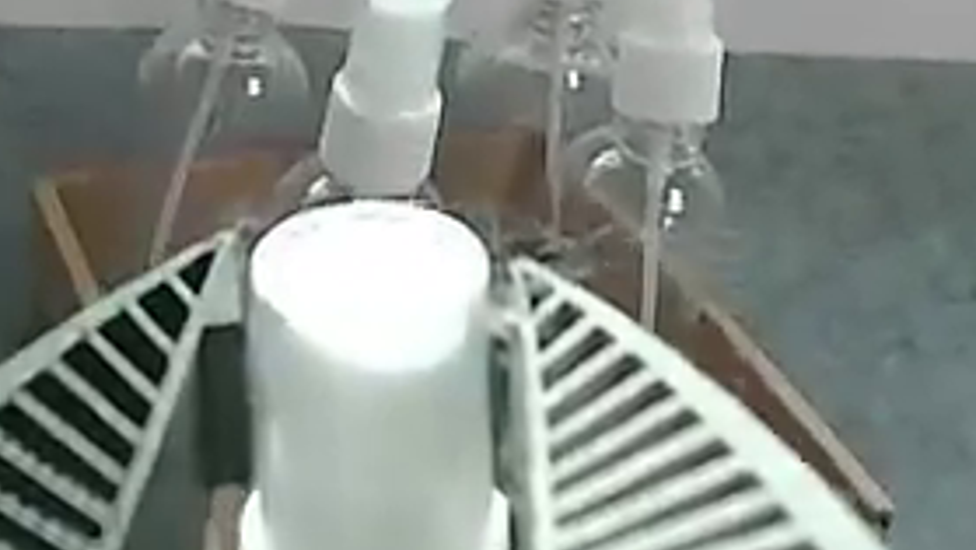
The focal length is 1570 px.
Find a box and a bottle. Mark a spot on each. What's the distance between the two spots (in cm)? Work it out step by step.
Box: at (82, 208), depth ≈ 39.8 cm
Bottle: at (222, 75), depth ≈ 35.7 cm
Gap in the image plane ≈ 5.1 cm
Depth gap = 39.8 - 35.7 = 4.1 cm
Straight-line distance = √(gap in the image plane² + depth gap²) = √(5.1² + 4.1²) = 6.5 cm
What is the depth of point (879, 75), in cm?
60.3
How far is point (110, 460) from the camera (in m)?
0.105
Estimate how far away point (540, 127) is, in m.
0.394
